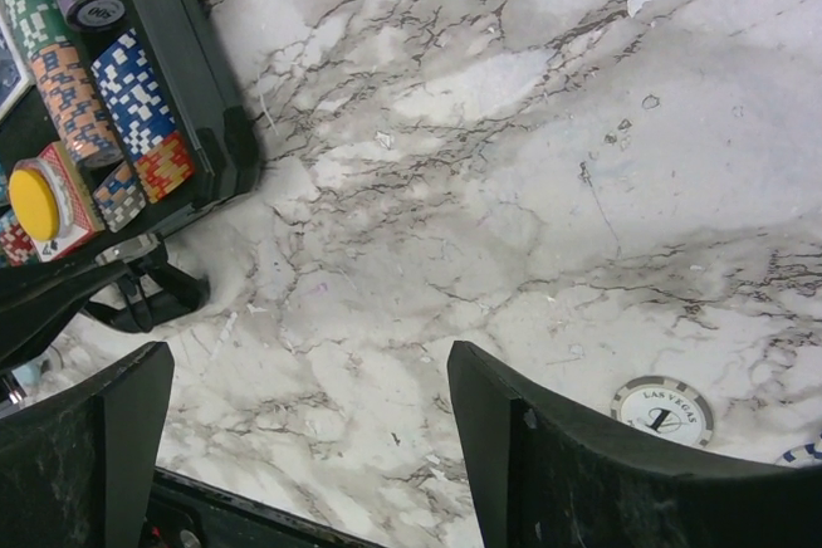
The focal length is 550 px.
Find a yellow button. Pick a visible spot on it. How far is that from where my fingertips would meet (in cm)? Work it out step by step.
Where the fingertips would meet: at (311, 352), depth ≈ 14.9 cm
Yellow button: at (33, 204), depth ≈ 36.2 cm
Forward = object depth − fingertip depth = 36.2 − 14.9 = 21.3 cm
Right of the fingertips ≈ -19.4 cm
Down from the fingertips ≈ -7.2 cm
Straight-line distance = √(forward² + right² + down²) = √(21.3² + (-19.4)² + (-7.2)²) = 29.7 cm
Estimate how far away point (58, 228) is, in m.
0.367
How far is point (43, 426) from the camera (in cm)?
8.8
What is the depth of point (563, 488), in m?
0.076
